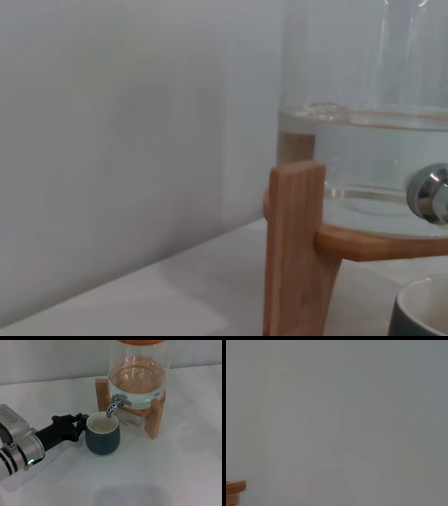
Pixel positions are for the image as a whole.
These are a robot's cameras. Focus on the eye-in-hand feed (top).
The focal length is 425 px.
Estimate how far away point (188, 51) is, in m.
0.418
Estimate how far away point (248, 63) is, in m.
0.489
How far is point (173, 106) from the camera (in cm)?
41.8
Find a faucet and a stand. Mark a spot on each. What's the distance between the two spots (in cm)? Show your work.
Faucet: pixel (432, 192), depth ≈ 22.8 cm
Stand: pixel (293, 245), depth ≈ 24.4 cm
Gap in the image plane ≈ 7.7 cm
Depth gap = 24.4 - 22.8 = 1.6 cm
Total distance = √(gap in the image plane² + depth gap²) = √(7.7² + 1.6²) = 7.9 cm
